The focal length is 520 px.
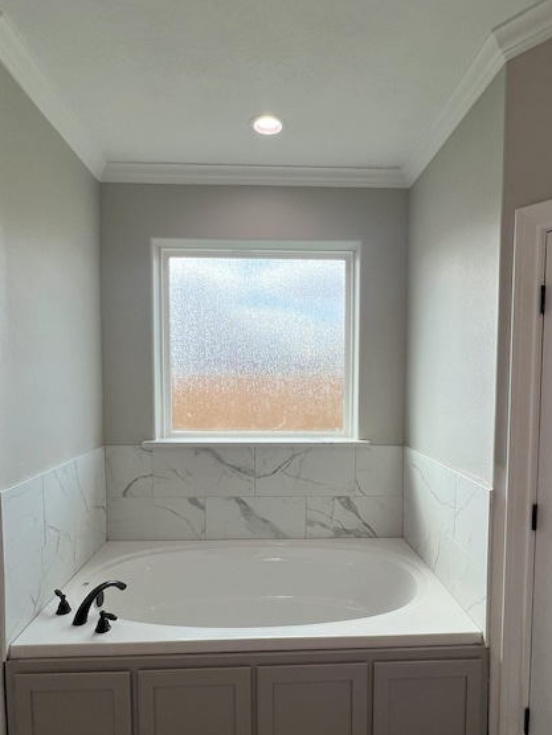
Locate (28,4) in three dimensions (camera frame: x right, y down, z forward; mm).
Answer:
(-750, -1093, 1685)

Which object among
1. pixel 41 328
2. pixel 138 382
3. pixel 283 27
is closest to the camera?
pixel 283 27

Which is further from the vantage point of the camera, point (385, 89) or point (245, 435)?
point (245, 435)

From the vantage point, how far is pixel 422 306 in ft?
8.81

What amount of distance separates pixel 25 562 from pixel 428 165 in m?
2.51

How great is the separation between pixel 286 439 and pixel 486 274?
1.46 metres

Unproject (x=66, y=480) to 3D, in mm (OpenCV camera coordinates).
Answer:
(-929, 511, 2296)

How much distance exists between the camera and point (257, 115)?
7.56 ft

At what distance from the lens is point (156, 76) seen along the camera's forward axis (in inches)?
80.1

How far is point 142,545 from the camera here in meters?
2.79

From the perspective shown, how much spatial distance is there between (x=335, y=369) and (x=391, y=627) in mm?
1528

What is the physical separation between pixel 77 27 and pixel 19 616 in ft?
6.62

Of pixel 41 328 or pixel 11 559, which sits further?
pixel 41 328

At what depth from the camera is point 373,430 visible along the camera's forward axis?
294 centimetres

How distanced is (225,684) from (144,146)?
2410mm

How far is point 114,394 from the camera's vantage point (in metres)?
2.90

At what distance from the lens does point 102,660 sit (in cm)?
178

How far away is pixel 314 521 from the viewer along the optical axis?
2.89 meters

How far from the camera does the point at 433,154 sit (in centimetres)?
254

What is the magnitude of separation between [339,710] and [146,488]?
1545 mm

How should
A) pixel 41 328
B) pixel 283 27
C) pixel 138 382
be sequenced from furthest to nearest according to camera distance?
pixel 138 382
pixel 41 328
pixel 283 27

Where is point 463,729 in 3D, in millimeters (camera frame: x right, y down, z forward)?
(691, 1333, 1806)

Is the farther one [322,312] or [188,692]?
[322,312]
